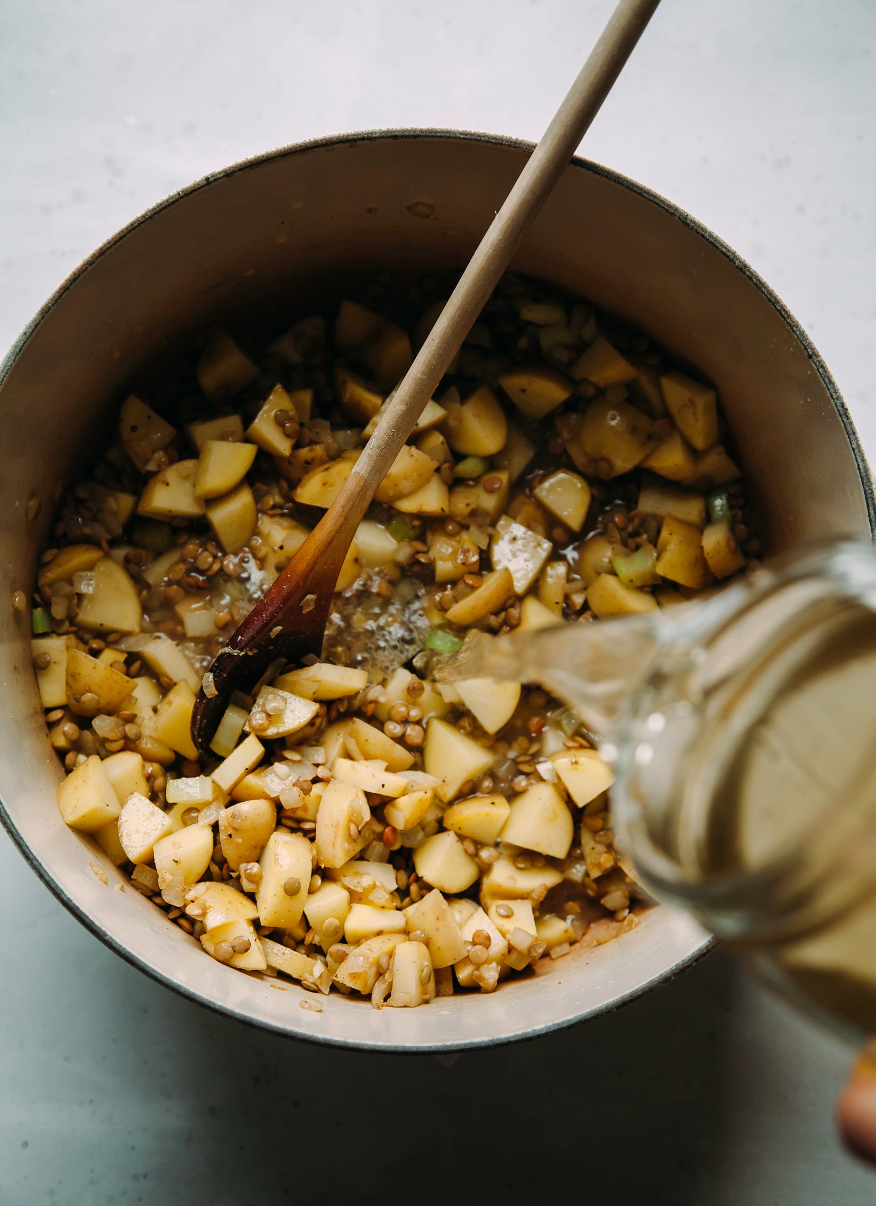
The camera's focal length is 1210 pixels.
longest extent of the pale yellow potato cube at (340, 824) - 29 mm
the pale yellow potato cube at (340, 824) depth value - 330 mm
